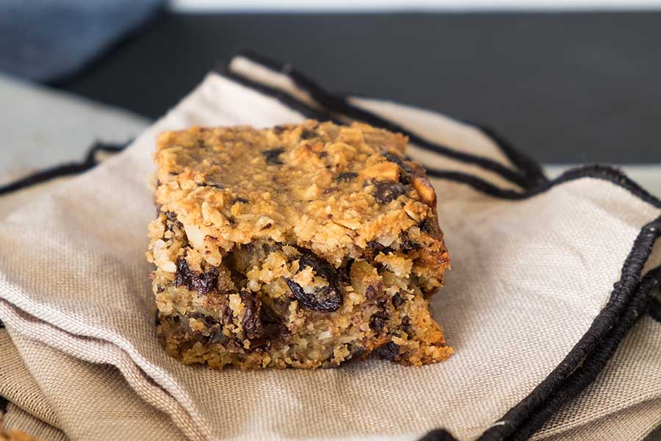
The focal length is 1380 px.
If I'm looking through this camera, how far away is the raisin at pixel (321, 294)?
28.0 cm

What distance is point (199, 299) from the camera at?
28.2 cm

i need the depth for point (256, 214)
28.1 cm

Along the viewing direction, how far away is point (443, 133)?
38.2 cm

Find the real distance, not the image one, between point (260, 234) and the raisin at pixel (321, 294).
1.8 cm

From this vantage point, how far off is point (260, 234)?
27.7 cm

